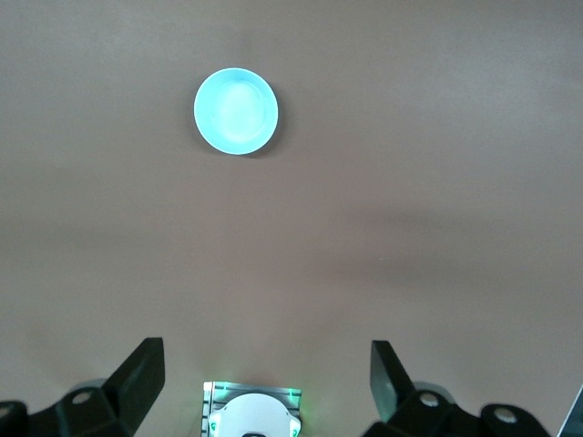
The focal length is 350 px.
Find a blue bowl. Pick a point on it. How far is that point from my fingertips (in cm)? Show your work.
Where the fingertips would meet: at (270, 348), depth ≈ 16.4 cm
Blue bowl: at (235, 104), depth ≈ 53.7 cm
Forward = object depth − fingertip depth = 53.7 − 16.4 = 37.3 cm
Right of the fingertips ≈ -7.8 cm
Down from the fingertips ≈ -23.7 cm
Distance = √(forward² + right² + down²) = √(37.3² + (-7.8)² + (-23.7)²) = 44.9 cm
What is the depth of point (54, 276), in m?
0.609
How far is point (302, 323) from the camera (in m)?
0.641
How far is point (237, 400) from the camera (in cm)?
68.9
